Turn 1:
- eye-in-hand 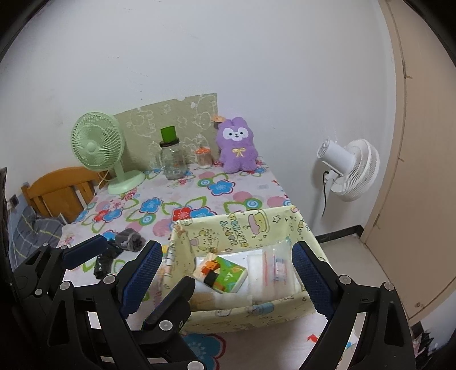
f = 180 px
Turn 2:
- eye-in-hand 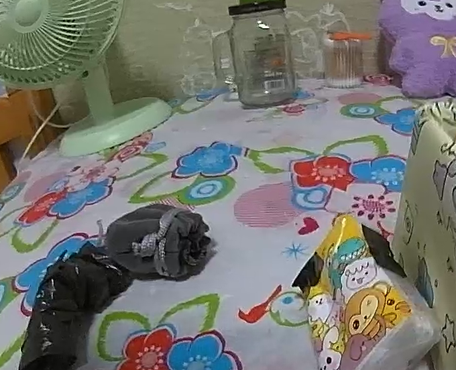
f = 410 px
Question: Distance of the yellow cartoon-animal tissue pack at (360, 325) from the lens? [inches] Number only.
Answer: 5.3

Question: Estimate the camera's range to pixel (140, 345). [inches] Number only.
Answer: 8.1

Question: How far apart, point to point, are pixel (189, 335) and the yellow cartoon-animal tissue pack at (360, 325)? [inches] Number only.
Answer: 4.0

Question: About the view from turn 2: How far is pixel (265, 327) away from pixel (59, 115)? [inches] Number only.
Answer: 25.1

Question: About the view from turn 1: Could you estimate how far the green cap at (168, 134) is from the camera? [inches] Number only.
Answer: 21.0

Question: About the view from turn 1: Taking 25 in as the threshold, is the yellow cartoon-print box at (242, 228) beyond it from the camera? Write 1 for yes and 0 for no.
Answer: 0

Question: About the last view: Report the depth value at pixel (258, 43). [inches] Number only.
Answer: 19.3

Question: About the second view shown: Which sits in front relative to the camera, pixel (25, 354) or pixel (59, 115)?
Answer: pixel (25, 354)

